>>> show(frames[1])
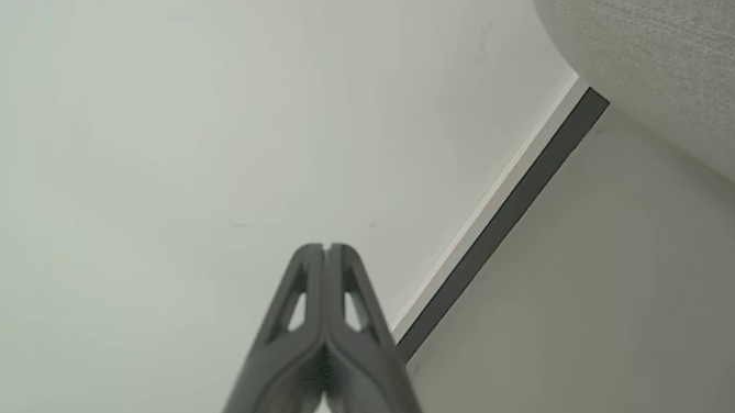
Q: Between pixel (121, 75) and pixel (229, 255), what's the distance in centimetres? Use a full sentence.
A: The actual distance between pixel (121, 75) and pixel (229, 255) is close to 28.2 cm.
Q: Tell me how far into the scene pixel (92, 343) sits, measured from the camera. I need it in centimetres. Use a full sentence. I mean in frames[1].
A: The distance between the lens and pixel (92, 343) is 80.2 cm.
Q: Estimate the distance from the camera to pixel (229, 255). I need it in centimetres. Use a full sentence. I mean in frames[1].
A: The depth at pixel (229, 255) is 76.1 cm.
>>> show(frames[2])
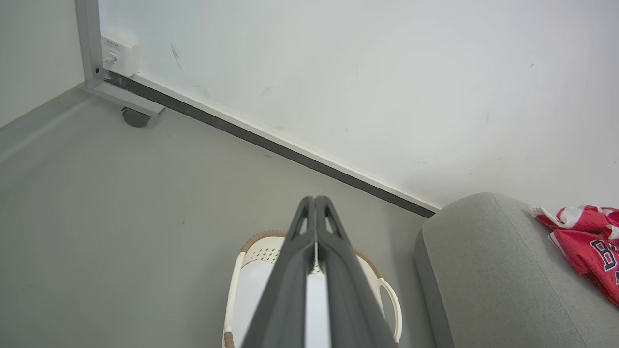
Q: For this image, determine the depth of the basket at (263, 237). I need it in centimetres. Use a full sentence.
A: The z-distance from the camera to the basket at (263, 237) is 42.7 cm.
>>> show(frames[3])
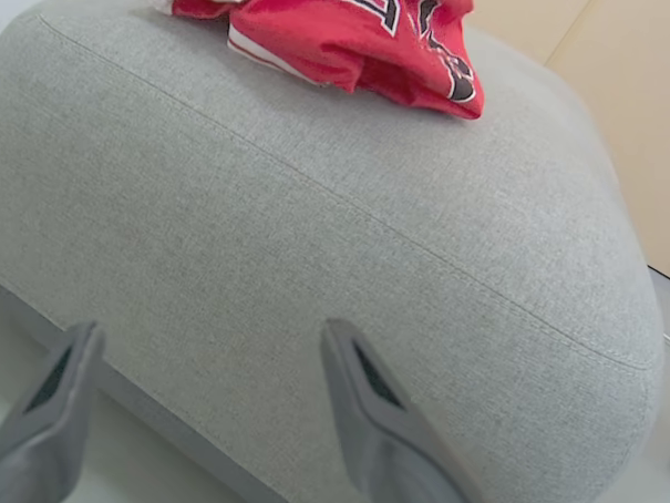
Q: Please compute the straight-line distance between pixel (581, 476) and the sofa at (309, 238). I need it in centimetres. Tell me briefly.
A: Straight-line distance, pixel (581, 476) to the sofa at (309, 238): 22.0 cm.
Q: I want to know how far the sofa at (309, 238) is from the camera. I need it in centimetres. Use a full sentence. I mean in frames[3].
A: From where the picture was taken, the sofa at (309, 238) is about 34.3 cm away.
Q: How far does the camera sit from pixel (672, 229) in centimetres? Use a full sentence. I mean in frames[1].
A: By my estimate, pixel (672, 229) is 59.7 cm from the camera.
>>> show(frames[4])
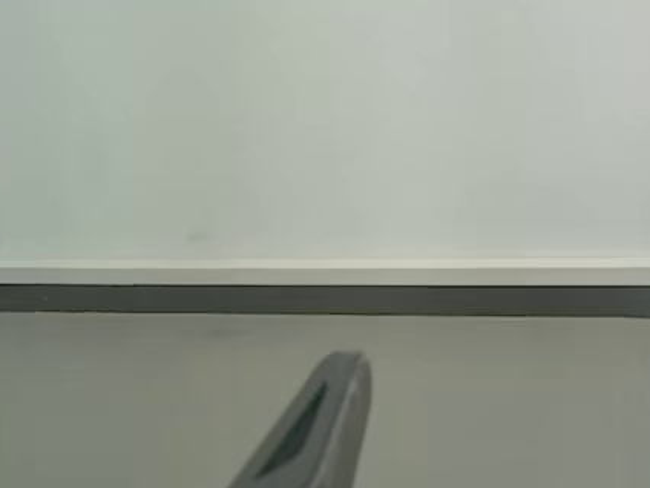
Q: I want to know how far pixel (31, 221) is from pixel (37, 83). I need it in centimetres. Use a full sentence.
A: distance from pixel (31, 221) to pixel (37, 83) is roughly 16.7 cm
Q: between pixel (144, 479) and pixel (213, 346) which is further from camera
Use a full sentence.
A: Of pixel (144, 479) and pixel (213, 346), the one with the larger depth is pixel (213, 346).
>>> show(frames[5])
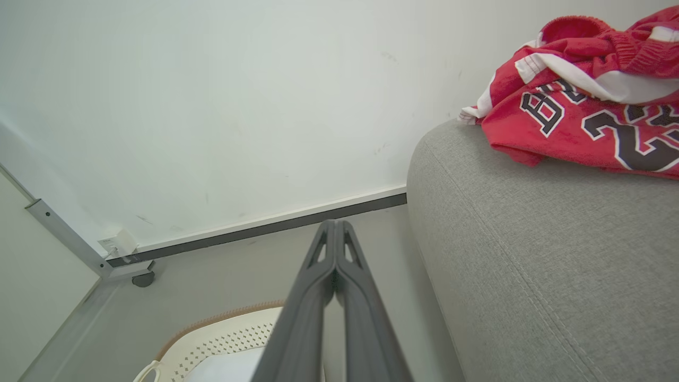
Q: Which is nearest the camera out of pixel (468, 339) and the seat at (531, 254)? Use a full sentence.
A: When pixel (468, 339) and the seat at (531, 254) are compared by distance to the camera, the closer is the seat at (531, 254).
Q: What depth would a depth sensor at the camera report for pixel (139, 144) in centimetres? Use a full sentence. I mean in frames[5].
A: The depth at pixel (139, 144) is 72.3 cm.
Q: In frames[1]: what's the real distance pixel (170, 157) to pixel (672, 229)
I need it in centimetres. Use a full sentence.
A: Pixel (170, 157) and pixel (672, 229) are 59.4 cm apart.
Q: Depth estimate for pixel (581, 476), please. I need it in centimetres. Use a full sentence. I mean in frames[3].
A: Measured from the camera, pixel (581, 476) is 36.0 cm away.
